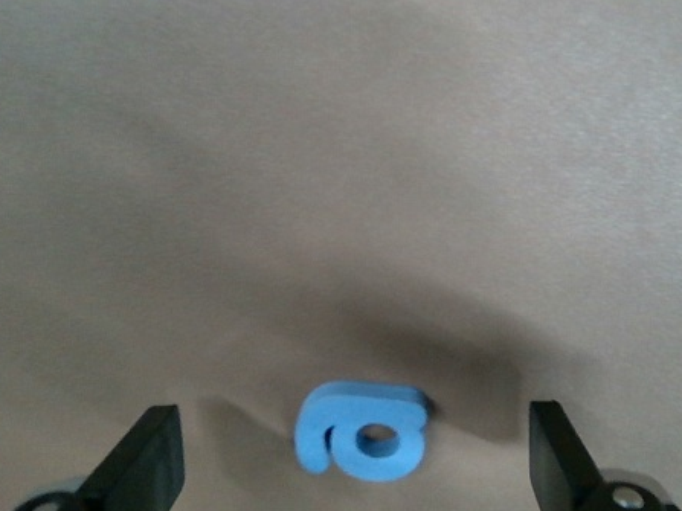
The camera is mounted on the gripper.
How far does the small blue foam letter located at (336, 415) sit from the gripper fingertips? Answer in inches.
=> approx. 0.6 inches
